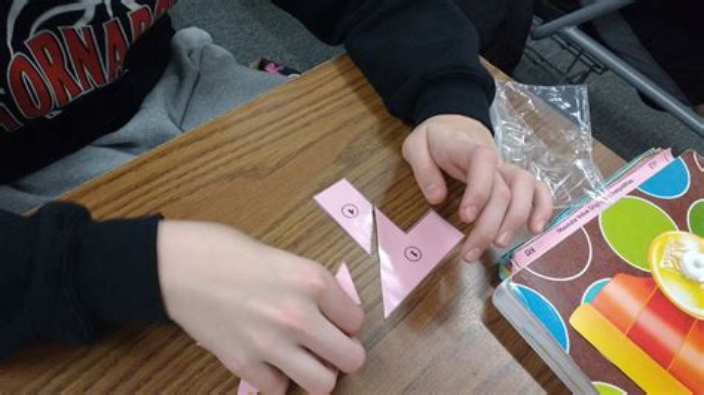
The physical width of the pink paper puzzle piece located at (410, 254) comes out to 57 millimeters.
A grasp on the sweatshirt cuff located at (119, 271) requires a jaw opening of about 69 millimeters.
Comparing the clear plastic zip bag located at (548, 138) and the sweatshirt cuff located at (119, 271), the more distant object is the clear plastic zip bag.
